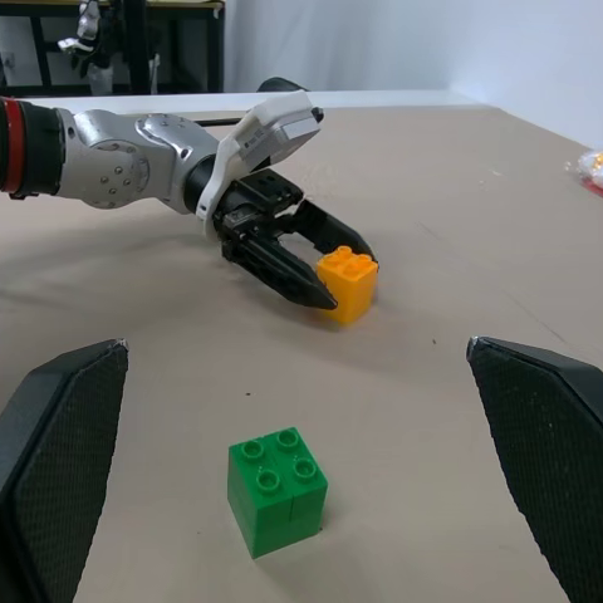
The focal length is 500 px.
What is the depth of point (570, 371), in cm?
7.6
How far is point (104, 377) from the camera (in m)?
0.087
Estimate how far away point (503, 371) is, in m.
0.089
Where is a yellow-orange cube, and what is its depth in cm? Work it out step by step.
Location: (348, 275)
Opposite edges: (347, 246), (347, 323)
Apparent size = 323 − 246 = 77 px
Physical size ≈ 5.1 cm
Distance = focal length × physical size ÷ apparent size = 500 × 5.1 ÷ 77 = 33.1 cm
